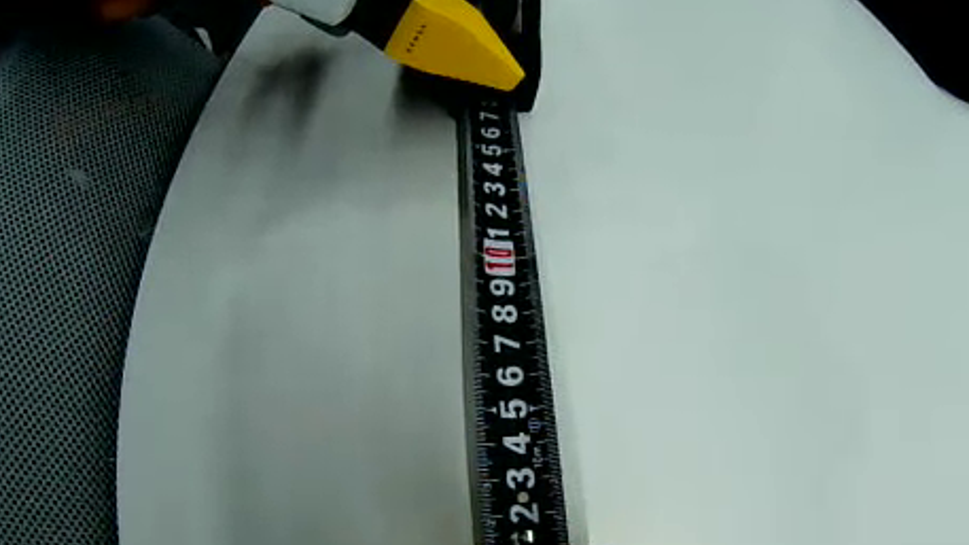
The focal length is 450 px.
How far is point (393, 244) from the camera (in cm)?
15.9
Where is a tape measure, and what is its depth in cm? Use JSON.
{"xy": [512, 416], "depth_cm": 11.9}
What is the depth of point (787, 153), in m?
0.177
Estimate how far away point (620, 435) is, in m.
0.137
